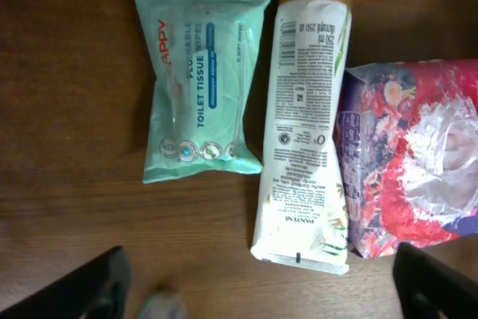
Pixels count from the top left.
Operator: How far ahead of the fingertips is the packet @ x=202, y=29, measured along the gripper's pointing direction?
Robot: About 114mm
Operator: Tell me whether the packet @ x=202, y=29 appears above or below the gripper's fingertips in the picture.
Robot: Above
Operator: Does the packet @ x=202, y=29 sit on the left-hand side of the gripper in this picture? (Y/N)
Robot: Y
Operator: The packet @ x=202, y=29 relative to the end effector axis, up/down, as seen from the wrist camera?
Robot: Up 64mm
